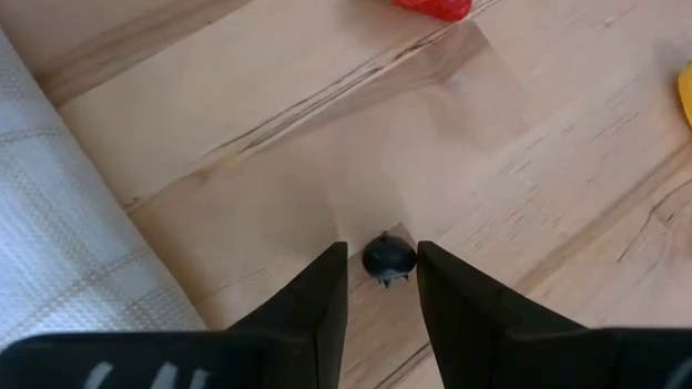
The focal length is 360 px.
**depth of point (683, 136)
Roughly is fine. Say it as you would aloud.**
Thirteen centimetres.

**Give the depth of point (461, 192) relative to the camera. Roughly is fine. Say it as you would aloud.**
Twelve centimetres.

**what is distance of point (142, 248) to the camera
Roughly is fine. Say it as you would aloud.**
Ten centimetres.

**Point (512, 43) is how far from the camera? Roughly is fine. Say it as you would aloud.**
Thirteen centimetres.

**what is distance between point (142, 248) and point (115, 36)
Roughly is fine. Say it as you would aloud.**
Seven centimetres.

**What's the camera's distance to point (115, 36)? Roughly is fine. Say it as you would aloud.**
Eleven centimetres.

